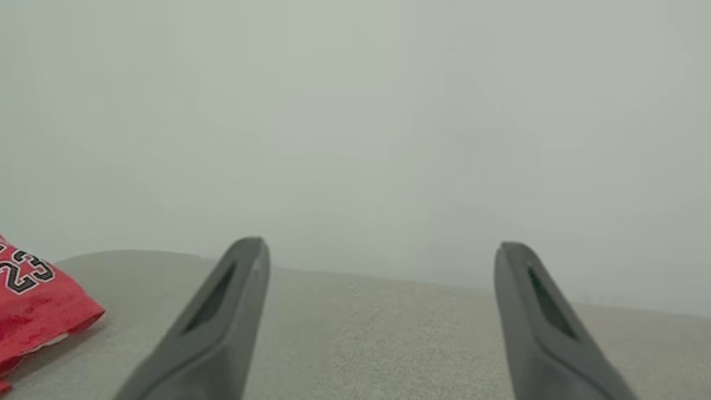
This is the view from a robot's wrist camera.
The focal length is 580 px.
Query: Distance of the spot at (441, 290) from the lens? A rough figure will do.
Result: 45cm.
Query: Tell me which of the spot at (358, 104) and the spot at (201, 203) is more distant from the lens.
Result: The spot at (201, 203).
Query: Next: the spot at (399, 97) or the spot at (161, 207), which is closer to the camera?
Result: The spot at (399, 97).
